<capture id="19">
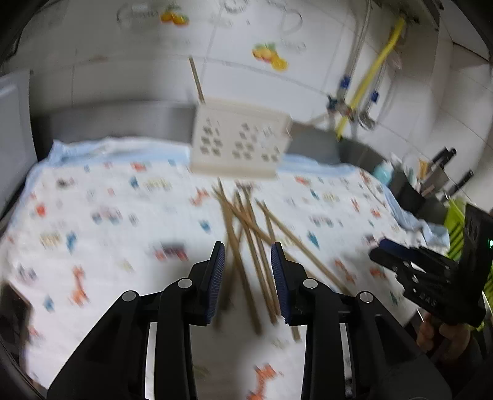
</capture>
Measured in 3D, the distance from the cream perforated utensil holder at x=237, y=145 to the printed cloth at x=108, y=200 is 24.8 cm.
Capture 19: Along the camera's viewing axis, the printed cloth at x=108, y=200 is 24.3 cm out.
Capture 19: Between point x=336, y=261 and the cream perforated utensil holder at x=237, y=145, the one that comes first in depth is point x=336, y=261.
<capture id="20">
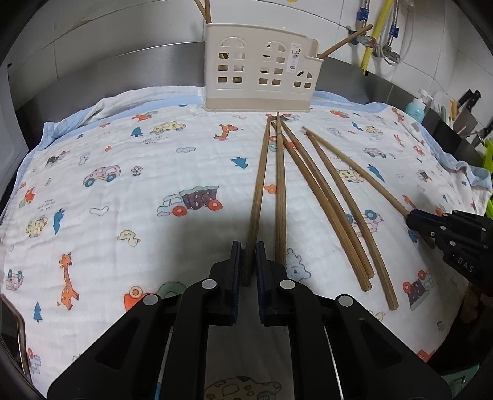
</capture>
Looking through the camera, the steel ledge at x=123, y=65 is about 22.2 cm away.
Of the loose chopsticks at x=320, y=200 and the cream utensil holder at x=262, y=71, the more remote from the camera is the cream utensil holder.
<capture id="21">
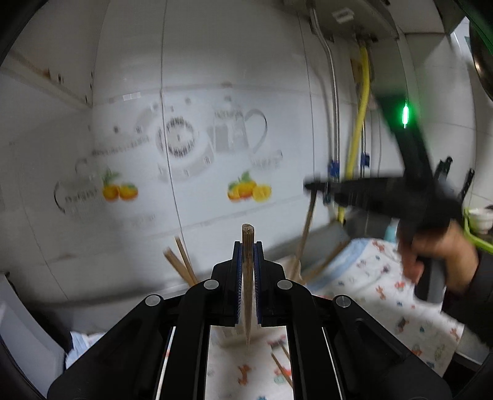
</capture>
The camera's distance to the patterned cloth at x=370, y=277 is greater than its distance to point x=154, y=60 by 19.7 cm.
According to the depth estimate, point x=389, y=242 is 48.1 cm from the camera.
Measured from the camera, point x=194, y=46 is 24.5 cm away.
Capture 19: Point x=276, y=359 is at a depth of 14.2 cm.
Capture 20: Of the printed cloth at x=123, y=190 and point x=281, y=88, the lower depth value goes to the printed cloth at x=123, y=190.
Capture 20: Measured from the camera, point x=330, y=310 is 6.6 cm away.
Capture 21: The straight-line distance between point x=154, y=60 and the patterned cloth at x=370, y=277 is 70.1 cm.
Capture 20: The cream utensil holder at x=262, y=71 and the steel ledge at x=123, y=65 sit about 25.4 cm from each other.
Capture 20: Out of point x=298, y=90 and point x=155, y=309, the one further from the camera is point x=298, y=90.
